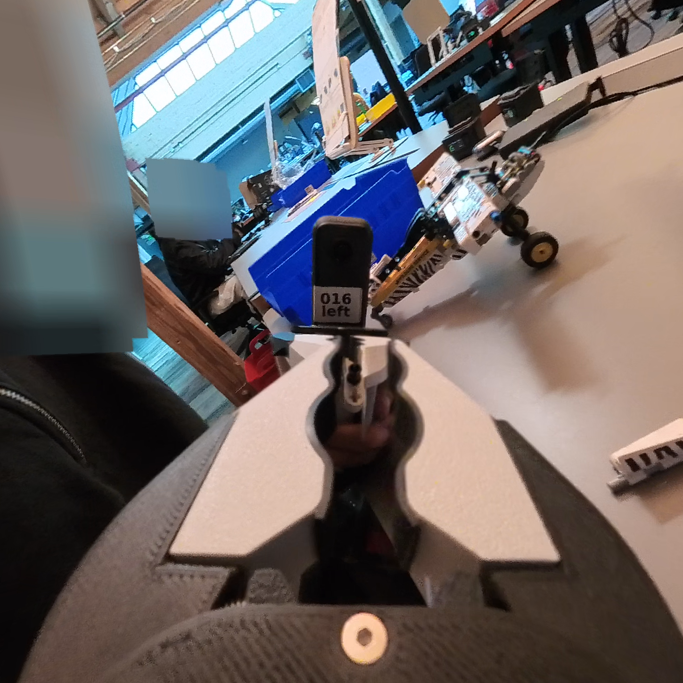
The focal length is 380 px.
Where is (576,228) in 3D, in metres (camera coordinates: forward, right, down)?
(0.359, 0.226, -0.104)

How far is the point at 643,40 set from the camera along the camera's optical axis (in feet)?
7.86

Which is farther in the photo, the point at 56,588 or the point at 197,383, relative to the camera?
the point at 197,383

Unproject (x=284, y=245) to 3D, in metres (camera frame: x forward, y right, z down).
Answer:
(0.756, -0.103, -0.173)

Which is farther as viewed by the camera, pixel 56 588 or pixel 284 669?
pixel 56 588

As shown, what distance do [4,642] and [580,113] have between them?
75.3 cm

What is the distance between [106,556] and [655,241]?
14.52 inches

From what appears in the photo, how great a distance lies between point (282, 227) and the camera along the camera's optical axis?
162.9 cm

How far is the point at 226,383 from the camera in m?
2.08

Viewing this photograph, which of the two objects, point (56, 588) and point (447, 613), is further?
point (56, 588)

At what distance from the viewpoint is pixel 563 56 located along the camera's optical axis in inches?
87.89

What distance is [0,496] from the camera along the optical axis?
0.639ft

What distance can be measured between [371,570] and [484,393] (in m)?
0.14

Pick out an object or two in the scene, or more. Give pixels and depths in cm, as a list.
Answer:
- wheeled model (468, 212): 28.8 cm
- black pin (352, 384): 15.5 cm
- white panel (661, 457): 15.4 cm

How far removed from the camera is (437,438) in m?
0.09

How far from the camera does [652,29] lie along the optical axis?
259.1cm

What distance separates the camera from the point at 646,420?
0.601ft

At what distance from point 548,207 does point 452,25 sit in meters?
2.83
